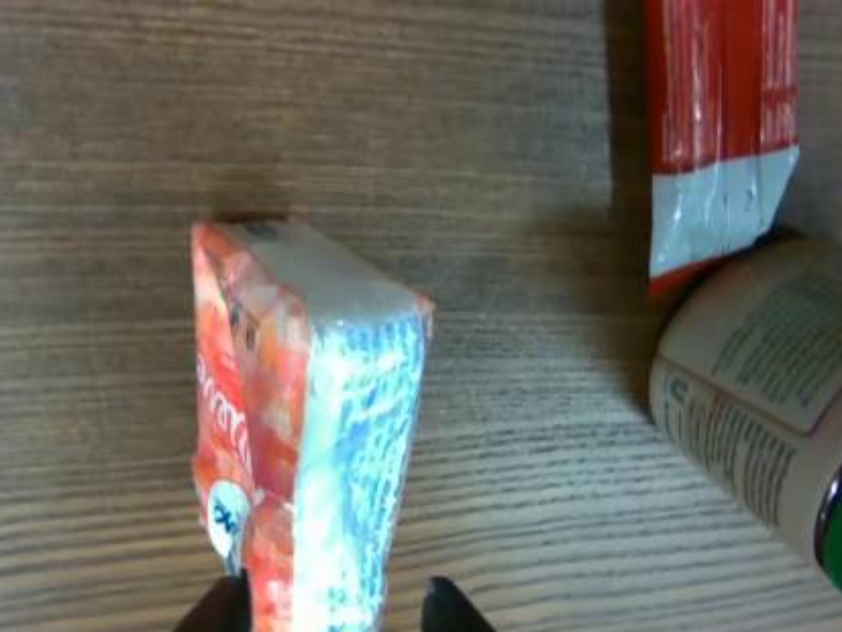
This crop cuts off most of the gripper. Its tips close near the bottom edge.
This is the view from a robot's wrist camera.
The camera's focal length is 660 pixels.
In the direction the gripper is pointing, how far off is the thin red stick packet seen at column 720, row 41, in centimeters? 7.2 centimeters
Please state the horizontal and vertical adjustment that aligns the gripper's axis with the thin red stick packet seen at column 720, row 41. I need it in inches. 3.0 inches to the right / 3.0 inches up
